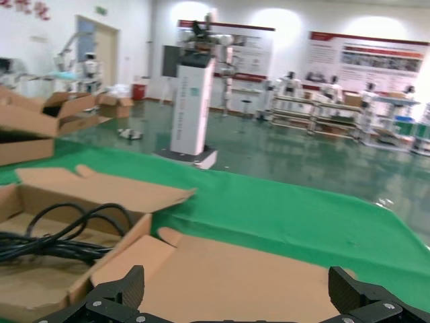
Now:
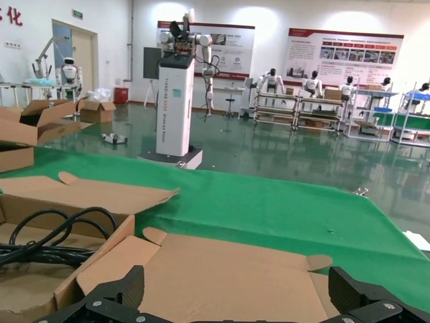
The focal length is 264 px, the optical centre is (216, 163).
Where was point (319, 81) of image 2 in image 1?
[338, 86]
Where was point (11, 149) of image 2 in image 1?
[31, 139]
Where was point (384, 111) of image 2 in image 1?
[405, 120]
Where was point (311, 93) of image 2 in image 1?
[329, 99]
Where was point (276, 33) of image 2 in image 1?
[297, 36]
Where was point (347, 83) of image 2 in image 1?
[368, 90]
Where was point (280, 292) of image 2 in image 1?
[299, 305]
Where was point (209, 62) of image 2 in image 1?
[227, 62]
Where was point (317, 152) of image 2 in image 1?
[333, 158]
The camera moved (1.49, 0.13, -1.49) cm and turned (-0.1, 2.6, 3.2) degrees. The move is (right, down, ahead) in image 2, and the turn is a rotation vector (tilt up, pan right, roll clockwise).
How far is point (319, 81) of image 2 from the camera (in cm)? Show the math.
Same point in image 1: (338, 86)
Lens distortion: small
Corrected for the turn = (338, 86) rotated by (0.1, -2.6, -3.2) degrees = (319, 81)
Disparity in x = 319 - 319 = 0 px, too small to triangulate
Depth ~ 587.1 cm
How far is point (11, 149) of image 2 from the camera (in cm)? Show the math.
Same point in image 1: (31, 139)
Lens distortion: small
Corrected for the turn = (31, 139) rotated by (0.1, -2.6, -3.2) degrees = (11, 149)
Disparity in x = 11 - 11 = 0 px, too small to triangulate
Depth ~ 68.5 cm
